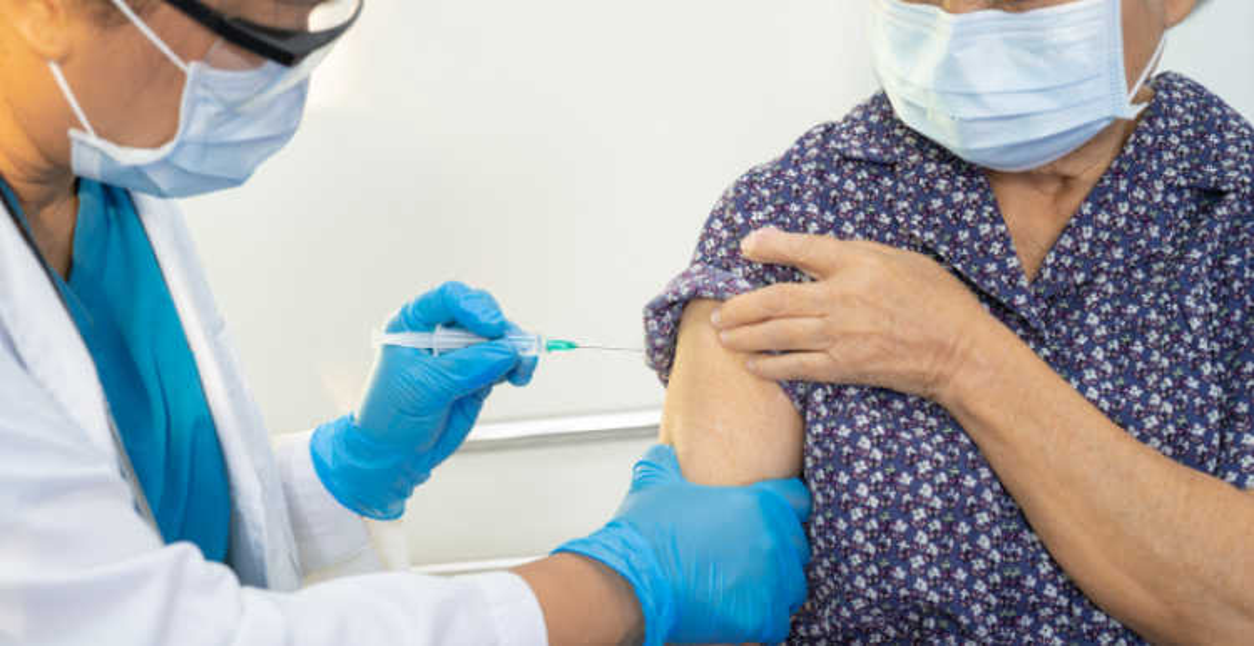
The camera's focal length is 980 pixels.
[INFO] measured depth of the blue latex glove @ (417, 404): 52 cm
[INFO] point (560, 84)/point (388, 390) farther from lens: Point (560, 84)
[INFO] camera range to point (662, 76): 74 cm
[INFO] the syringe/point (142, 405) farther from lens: The syringe
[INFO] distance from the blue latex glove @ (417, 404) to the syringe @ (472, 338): 5 cm
